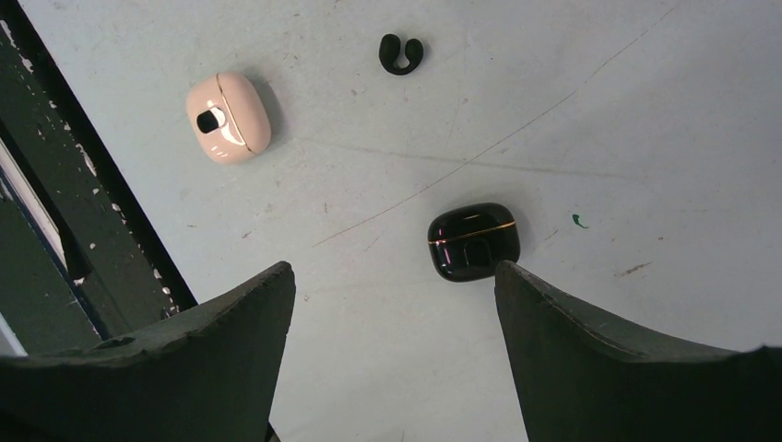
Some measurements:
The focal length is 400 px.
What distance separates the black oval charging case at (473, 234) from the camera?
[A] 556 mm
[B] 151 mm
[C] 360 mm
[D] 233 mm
[D]
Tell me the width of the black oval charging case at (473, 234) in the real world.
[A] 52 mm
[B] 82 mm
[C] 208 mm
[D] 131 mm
[A]
